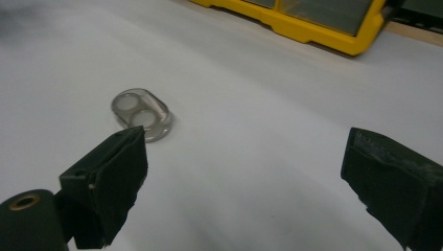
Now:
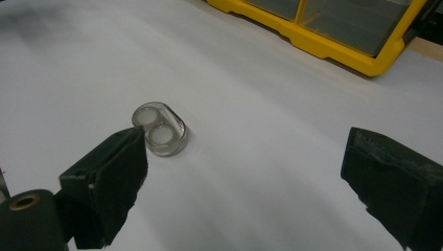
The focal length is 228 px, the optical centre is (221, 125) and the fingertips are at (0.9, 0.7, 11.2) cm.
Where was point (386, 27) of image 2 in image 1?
[362, 9]
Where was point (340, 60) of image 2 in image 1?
[322, 42]
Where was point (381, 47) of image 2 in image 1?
[361, 24]
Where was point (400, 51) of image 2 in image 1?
[380, 28]
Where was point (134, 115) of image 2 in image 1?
[114, 102]
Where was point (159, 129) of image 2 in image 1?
[141, 114]
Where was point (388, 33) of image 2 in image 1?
[365, 10]
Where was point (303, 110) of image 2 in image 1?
[290, 91]
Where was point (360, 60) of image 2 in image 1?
[342, 39]
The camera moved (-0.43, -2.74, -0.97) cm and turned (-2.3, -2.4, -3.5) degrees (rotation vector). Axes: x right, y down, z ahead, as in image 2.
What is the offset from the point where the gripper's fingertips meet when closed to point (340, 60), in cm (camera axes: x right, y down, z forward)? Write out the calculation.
Same point in image 1: (322, 42)
Lens distortion: small
Corrected for the turn = (322, 42) rotated by (2.3, 2.4, 3.5) degrees = (341, 37)
Shift in y = 37 − 60 = -23 px
Pixels from centre = 37 − 125 = -88 px
Depth = (focal length × move down − pixels from centre × move ahead) / shift = (228 × (-2.74) − (-88) × (-0.97)) / (-23) = (-624.72 − 85.36) / (-23) = -710.08 / (-23) = 30.9 cm
Right of the camera ≈ 16.3 cm
Down from the camera ≈ -8.9 cm
Offset = (right, down, depth) − fingertips = (16.3, -8.9, 30.9) − (0.9, 0.7, 11.2) = (15.4, -9.6, 19.7) cm
Is that point where the fingertips would close? no
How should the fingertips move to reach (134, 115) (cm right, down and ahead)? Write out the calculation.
Same point in image 1: (114, 102)
Lens distortion: small
Corrected for the turn = (114, 102) rotated by (2.3, 2.4, 3.5) degrees = (127, 87)
Shift in y = 87 − 115 = -28 px
Pixels from centre = 87 − 125 = -38 px
Depth = (focal length × move down − pixels from centre × move ahead) / shift = (228 × (-2.74) − (-38) × (-0.97)) / (-28) = (-624.72 − 36.86) / (-28) = -661.58 / (-28) = 23.6 cm
Right of the camera = (x − centre x) × depth / focal length = (134 − 221) × 23.6 / 228 = -9.0 cm
Down from the camera = (y − centre y) × depth / focal length = (115 − 125) × 23.6 / 228 = -1.0 cm
Offset = (right, down, depth) − fingertips = (-9.0, -1.0, 23.6) − (0.9, 0.7, 11.2) = (-9.9, -1.7, 12.4) cm
Is that point where the fingertips would close? no
